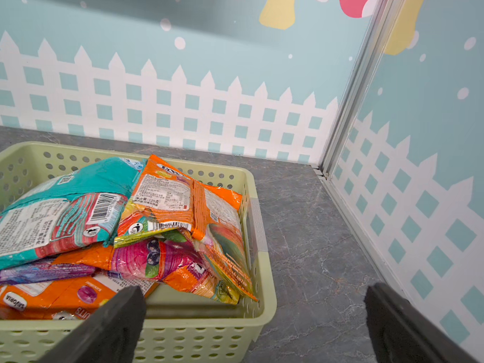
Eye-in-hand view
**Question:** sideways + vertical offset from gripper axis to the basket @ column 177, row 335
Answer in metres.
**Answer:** 0.059 metres to the left and 0.096 metres down

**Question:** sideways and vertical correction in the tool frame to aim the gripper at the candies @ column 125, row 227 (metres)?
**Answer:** 0.105 metres to the left and 0.035 metres down

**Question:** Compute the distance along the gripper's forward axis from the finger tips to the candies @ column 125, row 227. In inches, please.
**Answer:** Roughly 3.4 inches

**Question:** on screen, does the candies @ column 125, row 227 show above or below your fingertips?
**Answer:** Above

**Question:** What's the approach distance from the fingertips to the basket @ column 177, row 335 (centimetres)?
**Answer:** Roughly 4.6 centimetres

